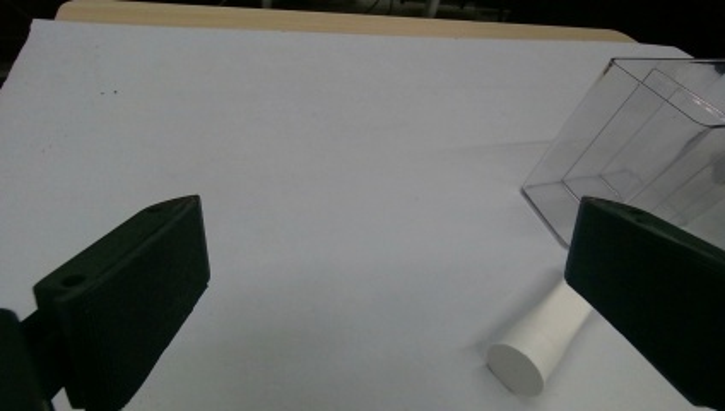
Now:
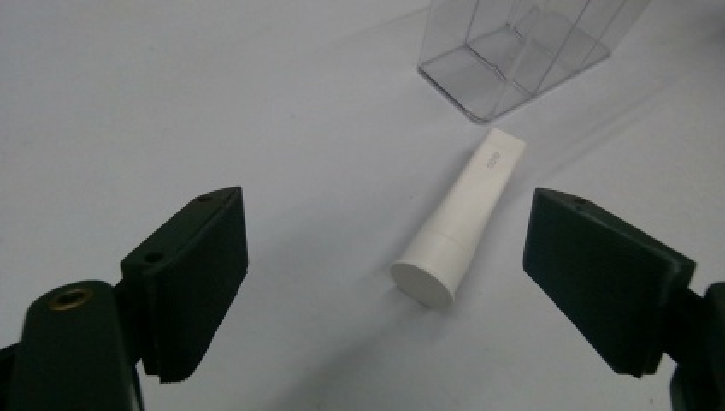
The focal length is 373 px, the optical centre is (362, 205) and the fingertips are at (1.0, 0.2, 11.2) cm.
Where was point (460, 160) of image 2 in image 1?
[551, 277]
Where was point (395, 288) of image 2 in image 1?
[484, 367]
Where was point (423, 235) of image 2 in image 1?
[521, 327]
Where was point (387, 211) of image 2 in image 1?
[484, 299]
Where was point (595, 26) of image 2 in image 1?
[681, 202]
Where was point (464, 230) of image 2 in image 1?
[557, 333]
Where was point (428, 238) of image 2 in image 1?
[527, 331]
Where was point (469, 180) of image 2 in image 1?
[564, 295]
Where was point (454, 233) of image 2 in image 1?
[549, 333]
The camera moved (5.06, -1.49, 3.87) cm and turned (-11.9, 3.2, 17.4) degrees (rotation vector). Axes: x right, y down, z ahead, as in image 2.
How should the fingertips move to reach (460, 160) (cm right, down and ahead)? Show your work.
Same point in image 1: (551, 277)
Lens distortion: small
With the camera's turn undone = (551, 277) rotated by (11.9, -3.2, -17.4) degrees = (526, 144)
Parallax in x = 526 - 460 = 66 px
Pixels from centre = 526 - 362 = 164 px
Depth = (focal length * move right - pixels from centre * move ahead) / parallax = (373 * 5.06 - 164 * 3.87) / 66 = (1887.38 - 634.68) / 66 = 1252.7 / 66 = 19.0 cm
Right of the camera = (x - centre x) * depth / focal length = (460 - 362) * 19.0 / 373 = 5.0 cm
Down from the camera = (y - centre y) * depth / focal length = (160 - 205) * 19.0 / 373 = -2.3 cm
From the fingertips = (right, down, depth) - fingertips = (5.0, -2.3, 19.0) - (1.0, 0.2, 11.2) = (4.0, -2.5, 7.8) cm
Is that point where the fingertips would close? no
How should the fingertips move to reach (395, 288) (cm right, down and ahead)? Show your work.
Same point in image 1: (484, 367)
Lens distortion: small
With the camera's turn undone = (484, 367) rotated by (11.9, -3.2, -17.4) degrees = (484, 244)
Parallax in x = 484 - 395 = 89 px
Pixels from centre = 484 - 362 = 122 px
Depth = (focal length * move right - pixels from centre * move ahead) / parallax = (373 * 5.06 - 122 * 3.87) / 89 = (1887.38 - 472.14) / 89 = 1415.24 / 89 = 15.9 cm
Right of the camera = (x - centre x) * depth / focal length = (395 - 362) * 15.9 / 373 = 1.4 cm
Down from the camera = (y - centre y) * depth / focal length = (288 - 205) * 15.9 / 373 = 3.5 cm
From the fingertips = (right, down, depth) - fingertips = (1.4, 3.5, 15.9) - (1.0, 0.2, 11.2) = (0.4, 3.3, 4.7) cm
Is that point where the fingertips would close? no
